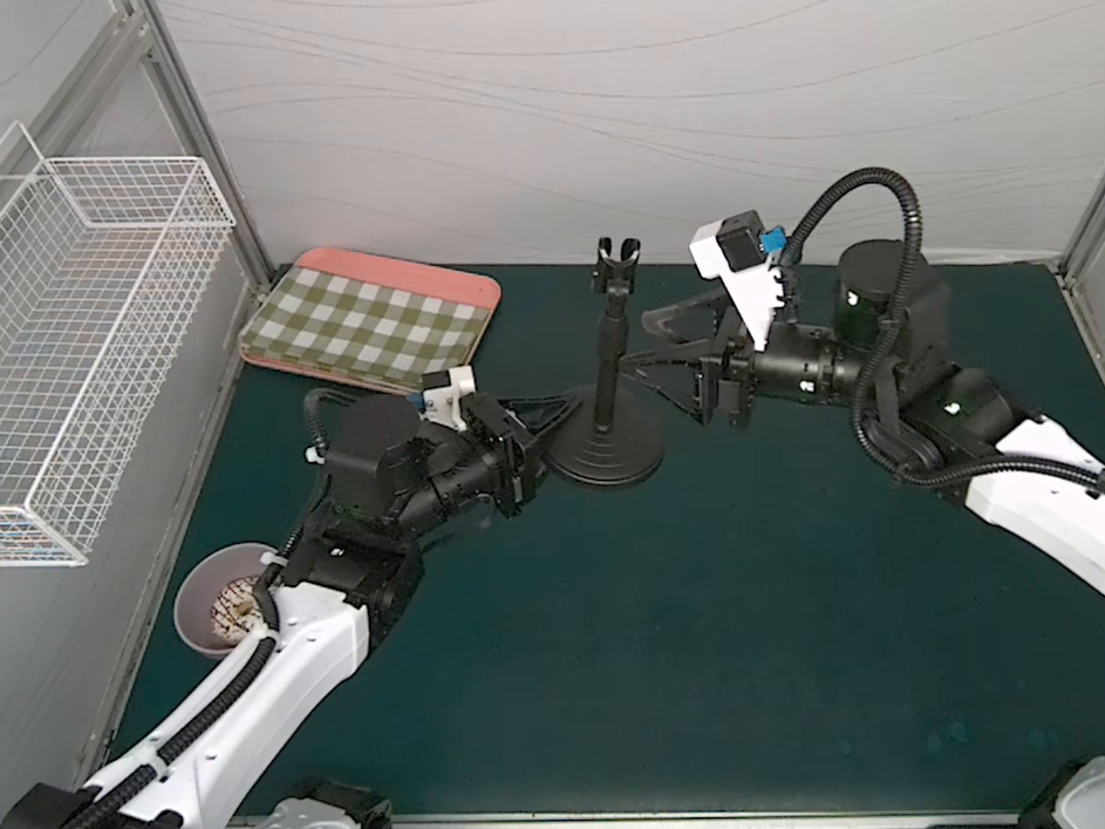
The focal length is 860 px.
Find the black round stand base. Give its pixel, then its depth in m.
(593, 460), 0.724 m
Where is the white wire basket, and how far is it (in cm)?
(4, 394), 70.4 cm
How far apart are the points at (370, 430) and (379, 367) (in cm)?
53.2
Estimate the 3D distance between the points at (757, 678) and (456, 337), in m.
0.573
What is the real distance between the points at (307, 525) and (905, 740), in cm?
59.9
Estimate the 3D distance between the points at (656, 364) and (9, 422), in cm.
52.3
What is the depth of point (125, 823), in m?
0.425
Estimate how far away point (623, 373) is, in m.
0.645
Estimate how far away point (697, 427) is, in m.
0.628
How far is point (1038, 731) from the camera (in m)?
0.838
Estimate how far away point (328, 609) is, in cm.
56.5
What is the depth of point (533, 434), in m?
0.704
